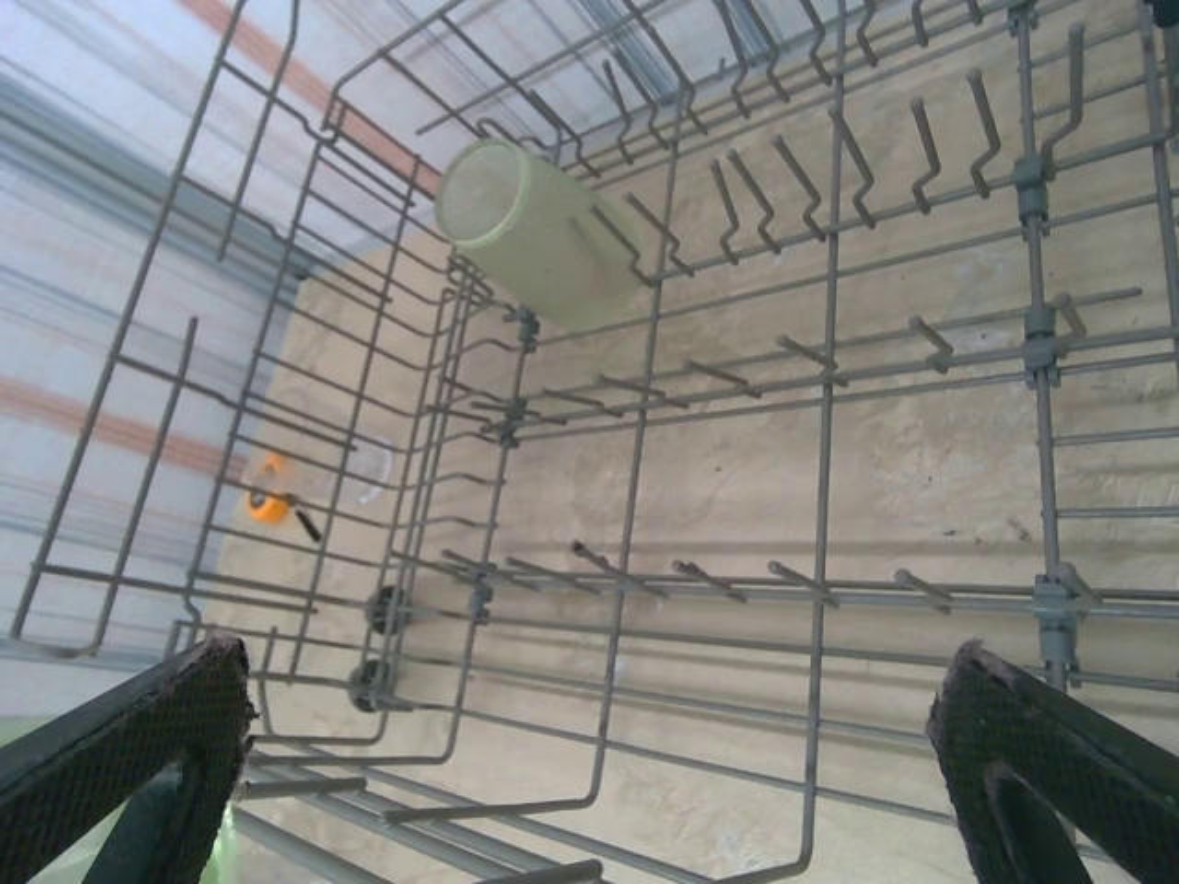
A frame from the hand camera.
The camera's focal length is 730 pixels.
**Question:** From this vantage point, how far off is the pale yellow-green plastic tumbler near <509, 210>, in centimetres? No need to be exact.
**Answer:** 35 centimetres, roughly.

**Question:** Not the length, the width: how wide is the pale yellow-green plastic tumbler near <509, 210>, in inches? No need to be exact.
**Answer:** Probably around 3 inches.

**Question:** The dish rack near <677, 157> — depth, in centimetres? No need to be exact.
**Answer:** It's roughly 52 centimetres from the lens.

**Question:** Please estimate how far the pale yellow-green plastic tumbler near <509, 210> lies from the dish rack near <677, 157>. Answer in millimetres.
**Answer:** It's about 213 millimetres.

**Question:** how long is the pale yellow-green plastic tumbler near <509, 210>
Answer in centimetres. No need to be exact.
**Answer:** About 13 centimetres, I think.

